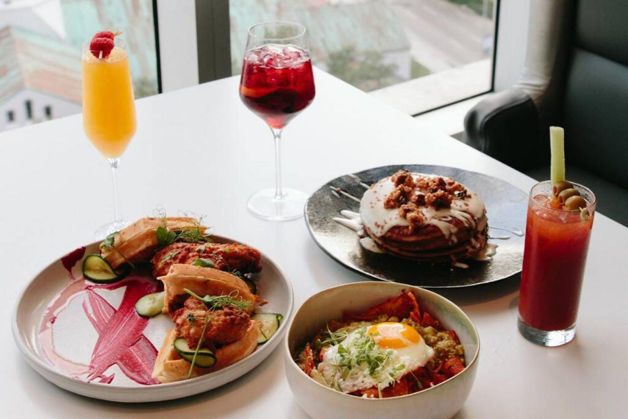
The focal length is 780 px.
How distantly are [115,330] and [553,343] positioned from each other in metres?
0.62

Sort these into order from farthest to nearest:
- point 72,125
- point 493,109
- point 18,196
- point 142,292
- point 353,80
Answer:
point 353,80 > point 493,109 > point 72,125 > point 18,196 > point 142,292

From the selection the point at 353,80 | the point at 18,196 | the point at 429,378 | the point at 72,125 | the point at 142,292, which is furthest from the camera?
the point at 353,80

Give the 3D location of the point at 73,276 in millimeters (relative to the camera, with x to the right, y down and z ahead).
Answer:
(-380, 106, 1238)

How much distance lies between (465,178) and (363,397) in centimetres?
72

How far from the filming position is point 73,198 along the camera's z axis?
1.52 metres

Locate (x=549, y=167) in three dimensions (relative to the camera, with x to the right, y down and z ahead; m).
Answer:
(0.72, -0.13, 2.41)

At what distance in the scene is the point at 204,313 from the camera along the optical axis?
3.30ft

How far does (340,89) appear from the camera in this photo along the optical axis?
2033 mm

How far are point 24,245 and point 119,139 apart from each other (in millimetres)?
248

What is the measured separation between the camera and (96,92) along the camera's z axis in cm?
135

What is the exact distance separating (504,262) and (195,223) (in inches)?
19.8

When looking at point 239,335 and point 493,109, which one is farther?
point 493,109

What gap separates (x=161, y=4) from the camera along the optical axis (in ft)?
8.50

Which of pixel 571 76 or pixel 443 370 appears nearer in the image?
pixel 443 370

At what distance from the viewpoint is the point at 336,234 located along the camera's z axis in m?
1.34

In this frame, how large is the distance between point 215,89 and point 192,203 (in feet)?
1.94

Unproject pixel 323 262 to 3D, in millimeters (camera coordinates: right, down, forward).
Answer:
(16, 89, 1316)

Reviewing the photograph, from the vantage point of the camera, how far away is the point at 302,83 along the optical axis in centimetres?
139

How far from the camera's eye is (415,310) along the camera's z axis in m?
1.04

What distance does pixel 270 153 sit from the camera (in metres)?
1.71

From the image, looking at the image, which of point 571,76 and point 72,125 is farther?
point 571,76

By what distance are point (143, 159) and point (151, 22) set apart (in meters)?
1.17
